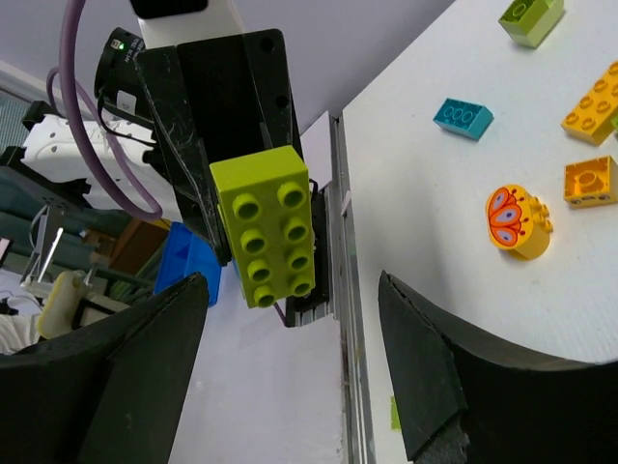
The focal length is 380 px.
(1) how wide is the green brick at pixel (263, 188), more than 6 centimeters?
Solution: No
